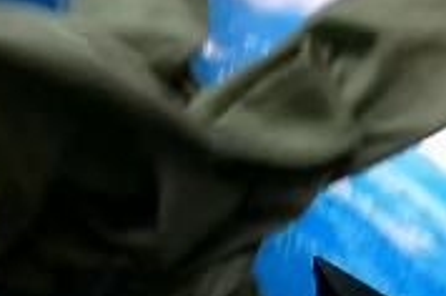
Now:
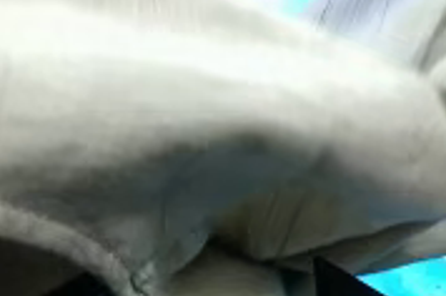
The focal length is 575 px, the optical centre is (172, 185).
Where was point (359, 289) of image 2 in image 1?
on the gripper
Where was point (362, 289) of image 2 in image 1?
on the gripper
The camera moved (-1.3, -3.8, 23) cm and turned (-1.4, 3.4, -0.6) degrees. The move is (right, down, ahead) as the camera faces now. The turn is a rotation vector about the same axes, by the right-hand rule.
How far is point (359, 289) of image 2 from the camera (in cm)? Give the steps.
Match in image 1: it moves with the camera, so can't triangulate
Depth ≈ 13.9 cm
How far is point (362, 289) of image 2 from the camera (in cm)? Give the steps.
Match in image 1: it moves with the camera, so can't triangulate
Depth ≈ 13.8 cm
